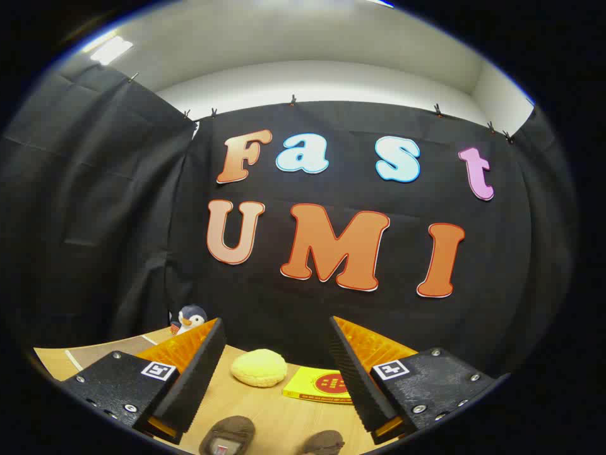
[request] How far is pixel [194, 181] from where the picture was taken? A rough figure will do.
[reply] 1.03 m from the camera.
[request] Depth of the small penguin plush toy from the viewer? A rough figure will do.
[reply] It's 0.54 m away.
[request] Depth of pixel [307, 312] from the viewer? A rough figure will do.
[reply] It's about 0.73 m away.
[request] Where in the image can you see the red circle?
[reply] [320, 384]
